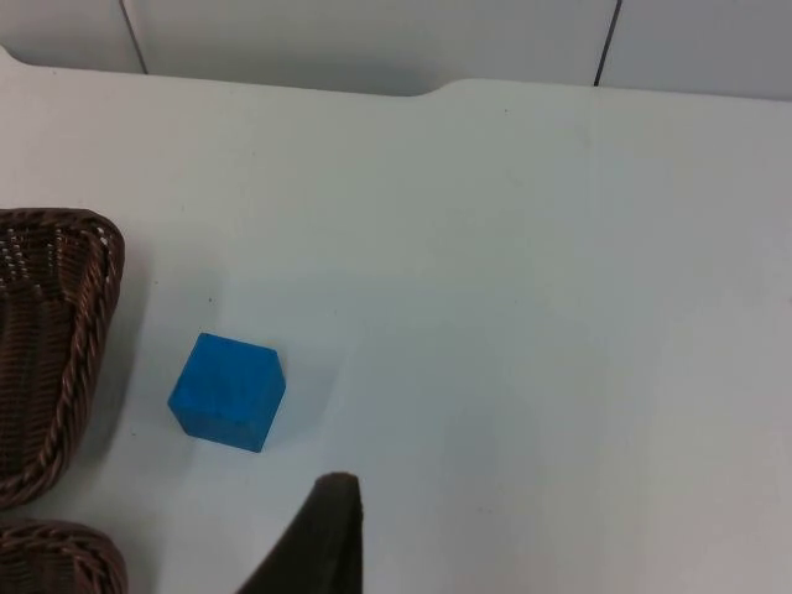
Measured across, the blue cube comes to 7 cm.
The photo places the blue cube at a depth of 44 cm.
